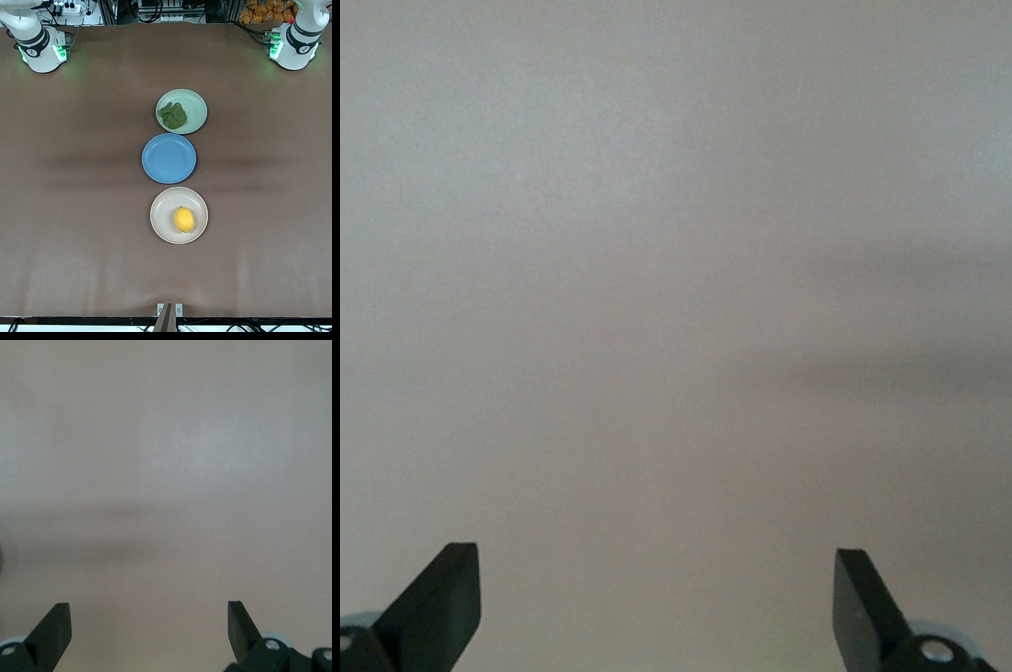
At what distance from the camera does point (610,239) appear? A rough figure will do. 22 inches
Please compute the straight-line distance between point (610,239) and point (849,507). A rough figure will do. 14 inches
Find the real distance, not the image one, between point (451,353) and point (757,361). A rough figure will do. 12 inches
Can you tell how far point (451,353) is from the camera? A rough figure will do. 23 inches
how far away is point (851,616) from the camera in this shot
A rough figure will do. 5 inches
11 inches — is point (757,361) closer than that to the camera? no
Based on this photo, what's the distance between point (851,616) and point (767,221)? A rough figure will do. 18 inches
